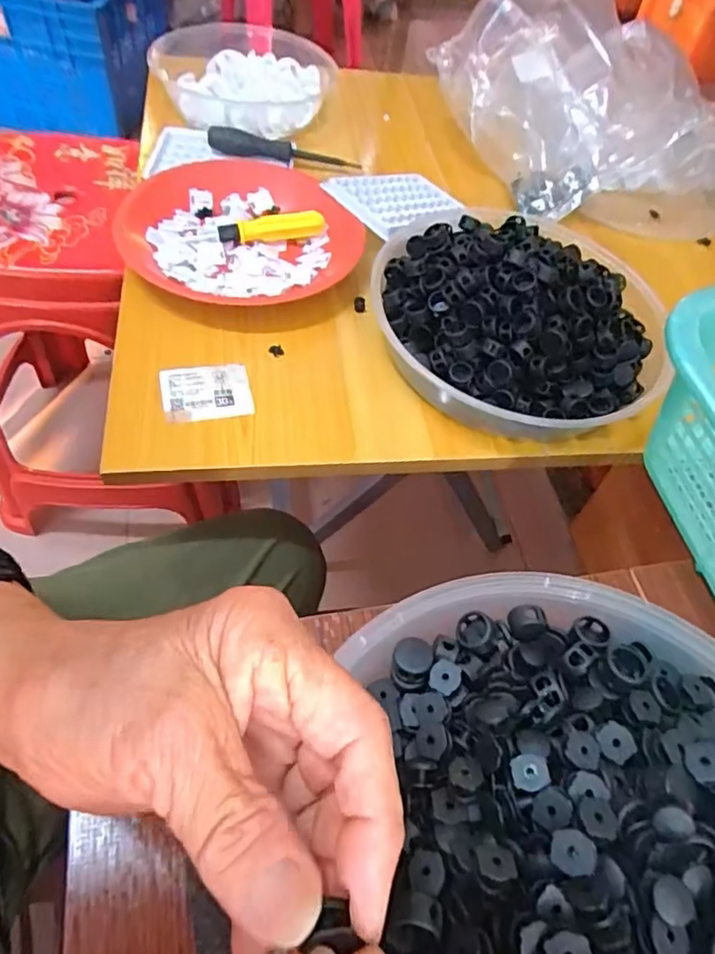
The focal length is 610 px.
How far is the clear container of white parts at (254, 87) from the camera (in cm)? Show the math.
Edge pixels: (147, 62), (331, 88)
Actual span: about 20.1 cm
Span in pixels = sqrt((331 - 147)^2 + (88 - 62)^2) = 186 px
Depth = focal length * actual span / span in pixels = 610 * 20.1 / 186 = 65.9 cm
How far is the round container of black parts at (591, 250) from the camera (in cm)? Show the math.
Edge pixels: (371, 310), (665, 310)
Actual span: about 22.3 cm
Span in pixels = 665 - 371 = 294 px
Depth = focal length * actual span / span in pixels = 610 * 22.3 / 294 = 46.3 cm
